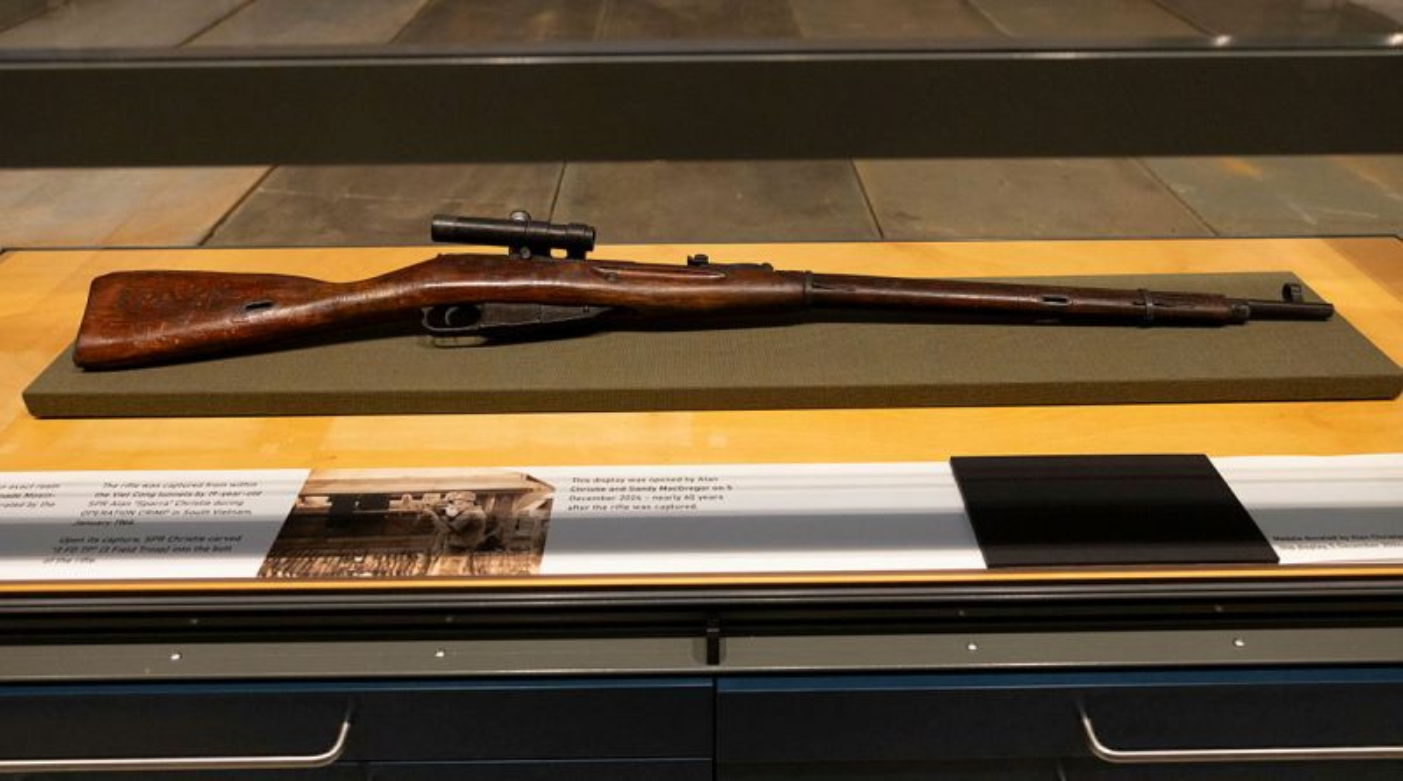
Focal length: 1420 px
straight-line distance the bolt-action rifle at (574, 300) to the point at (877, 602):
0.44 m
the bolt-action rifle depth (from camera):
1.39 m
camera-to-point at (712, 450) distance:
1.30 m
depth at the point at (826, 446):
1.30 m
camera range gap the point at (1133, 337) over the point at (877, 602):
0.24 m
straight-line distance the point at (712, 450) to the point at (1133, 337):
0.44 m
